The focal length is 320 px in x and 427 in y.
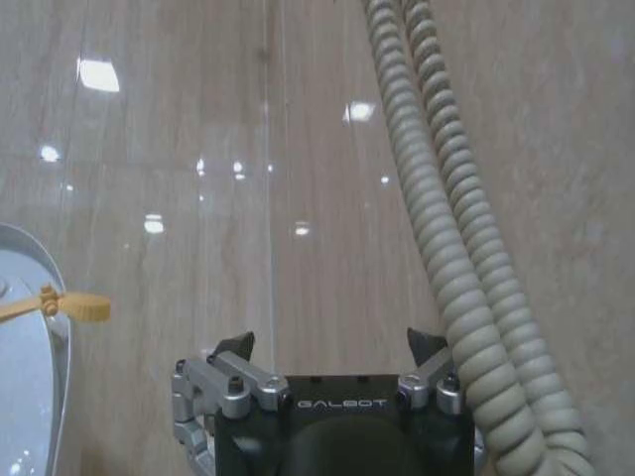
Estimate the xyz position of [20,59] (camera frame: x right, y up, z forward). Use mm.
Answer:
(-727, 336, 757)

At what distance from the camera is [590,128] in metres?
0.113

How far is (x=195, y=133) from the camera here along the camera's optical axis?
84.2 centimetres

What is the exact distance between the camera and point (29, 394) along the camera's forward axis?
0.373 metres

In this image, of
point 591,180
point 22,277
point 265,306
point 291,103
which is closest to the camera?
point 591,180

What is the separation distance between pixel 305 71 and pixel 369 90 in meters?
0.260

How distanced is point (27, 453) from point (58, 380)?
2.47 inches

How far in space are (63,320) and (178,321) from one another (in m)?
0.314

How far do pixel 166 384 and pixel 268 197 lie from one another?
0.410m

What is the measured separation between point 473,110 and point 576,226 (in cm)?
7.2

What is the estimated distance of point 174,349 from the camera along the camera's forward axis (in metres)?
0.710

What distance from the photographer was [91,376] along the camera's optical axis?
0.654 meters

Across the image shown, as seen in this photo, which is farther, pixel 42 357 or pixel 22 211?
pixel 22 211

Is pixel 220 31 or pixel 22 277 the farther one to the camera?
pixel 220 31

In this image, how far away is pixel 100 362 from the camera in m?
0.665

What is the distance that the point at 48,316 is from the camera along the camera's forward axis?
414 mm

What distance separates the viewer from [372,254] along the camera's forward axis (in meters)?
0.278

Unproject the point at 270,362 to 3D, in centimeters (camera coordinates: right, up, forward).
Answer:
(-12.3, -20.9, 75.8)

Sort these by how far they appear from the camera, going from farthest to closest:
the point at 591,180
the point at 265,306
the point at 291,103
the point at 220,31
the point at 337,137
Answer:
the point at 220,31
the point at 265,306
the point at 291,103
the point at 337,137
the point at 591,180

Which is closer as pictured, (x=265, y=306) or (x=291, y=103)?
(x=291, y=103)

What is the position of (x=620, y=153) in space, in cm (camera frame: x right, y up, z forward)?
(9.8, 2.3, 10.4)

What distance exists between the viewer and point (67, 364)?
0.400 m

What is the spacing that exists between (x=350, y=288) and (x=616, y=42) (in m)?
0.241
